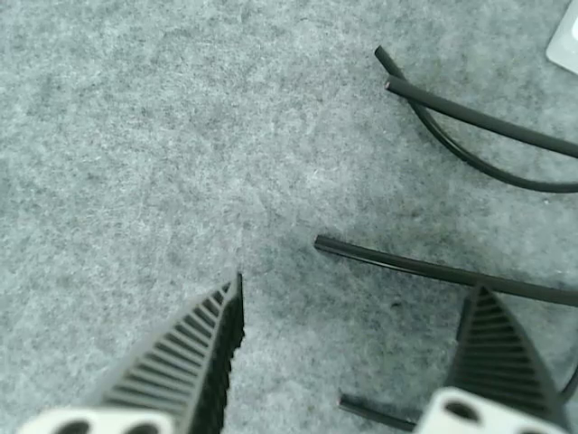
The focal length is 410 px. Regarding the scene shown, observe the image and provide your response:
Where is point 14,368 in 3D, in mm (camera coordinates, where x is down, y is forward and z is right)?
(58, 158, -105)

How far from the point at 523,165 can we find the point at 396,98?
5.8 centimetres

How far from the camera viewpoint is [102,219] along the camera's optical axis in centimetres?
16.5

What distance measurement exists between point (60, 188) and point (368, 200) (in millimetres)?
125

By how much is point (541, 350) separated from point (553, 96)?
0.337 feet

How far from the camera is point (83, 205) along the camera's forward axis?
0.166m

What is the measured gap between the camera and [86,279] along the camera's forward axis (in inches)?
6.37

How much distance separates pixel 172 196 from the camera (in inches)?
6.53

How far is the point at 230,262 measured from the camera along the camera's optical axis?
16.2 centimetres

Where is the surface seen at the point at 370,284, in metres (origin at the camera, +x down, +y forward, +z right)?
(0.026, 0.160, 0.033)

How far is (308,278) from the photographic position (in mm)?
161

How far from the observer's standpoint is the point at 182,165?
0.167 metres

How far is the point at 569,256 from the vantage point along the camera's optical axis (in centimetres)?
16.1

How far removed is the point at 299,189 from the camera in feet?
0.544

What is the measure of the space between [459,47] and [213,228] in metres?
0.127

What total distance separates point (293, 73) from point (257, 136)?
0.031 m

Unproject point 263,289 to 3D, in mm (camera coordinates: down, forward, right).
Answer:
(29, 161, -9)

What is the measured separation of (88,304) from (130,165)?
5.7 cm
